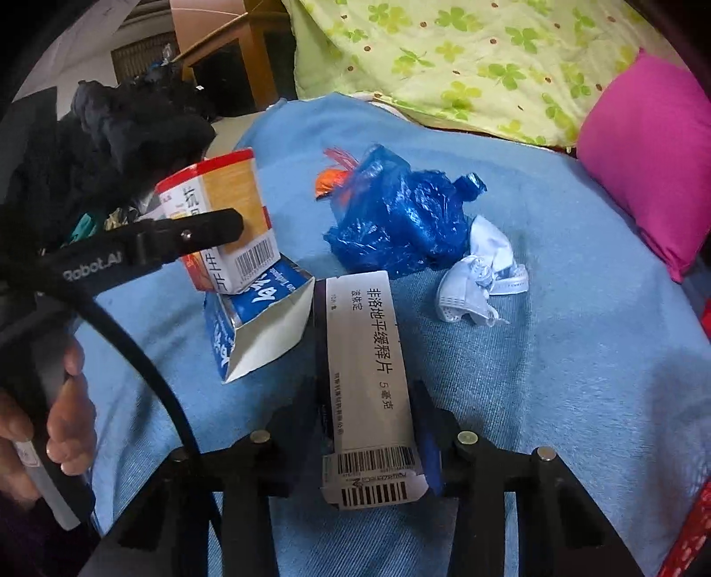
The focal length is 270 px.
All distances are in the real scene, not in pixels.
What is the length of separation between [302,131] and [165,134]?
0.303 meters

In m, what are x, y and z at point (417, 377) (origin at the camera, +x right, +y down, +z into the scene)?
(0.030, 0.034, 0.132)

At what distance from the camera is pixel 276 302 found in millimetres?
138

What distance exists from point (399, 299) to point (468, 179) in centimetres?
8.6

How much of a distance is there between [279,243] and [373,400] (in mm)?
173

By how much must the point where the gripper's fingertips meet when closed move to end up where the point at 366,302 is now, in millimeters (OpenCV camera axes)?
(3, -40, 11)

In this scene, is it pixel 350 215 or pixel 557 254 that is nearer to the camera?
pixel 350 215

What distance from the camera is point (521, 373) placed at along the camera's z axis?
122 mm

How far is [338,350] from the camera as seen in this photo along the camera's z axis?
12.5 centimetres

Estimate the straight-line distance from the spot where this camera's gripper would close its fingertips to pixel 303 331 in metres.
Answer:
0.049

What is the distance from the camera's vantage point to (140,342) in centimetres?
17.9

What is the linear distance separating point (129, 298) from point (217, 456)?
27.3 centimetres

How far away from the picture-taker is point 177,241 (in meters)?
0.095

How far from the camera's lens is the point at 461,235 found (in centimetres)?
14.6

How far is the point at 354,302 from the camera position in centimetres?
14.1

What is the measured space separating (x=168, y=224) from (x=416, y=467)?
0.140m

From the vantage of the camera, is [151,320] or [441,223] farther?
[151,320]

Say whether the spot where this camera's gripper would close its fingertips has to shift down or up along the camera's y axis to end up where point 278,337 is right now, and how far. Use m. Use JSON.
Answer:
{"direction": "up", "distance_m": 0.022}

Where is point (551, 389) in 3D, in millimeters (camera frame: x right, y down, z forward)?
(102, 42, 112)

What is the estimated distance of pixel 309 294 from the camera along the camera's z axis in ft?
0.490

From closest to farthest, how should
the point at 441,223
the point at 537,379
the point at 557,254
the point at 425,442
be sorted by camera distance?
the point at 425,442 → the point at 537,379 → the point at 441,223 → the point at 557,254

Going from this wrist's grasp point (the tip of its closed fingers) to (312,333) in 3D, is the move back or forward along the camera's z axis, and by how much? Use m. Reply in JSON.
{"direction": "forward", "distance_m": 0.029}

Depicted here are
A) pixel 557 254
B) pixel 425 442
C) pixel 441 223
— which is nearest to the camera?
pixel 425 442

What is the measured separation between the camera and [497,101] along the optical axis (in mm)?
433

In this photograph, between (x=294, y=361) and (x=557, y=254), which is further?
(x=557, y=254)

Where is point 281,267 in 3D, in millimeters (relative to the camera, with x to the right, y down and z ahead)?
(-48, -26, 158)

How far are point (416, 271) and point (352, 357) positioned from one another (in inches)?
3.15
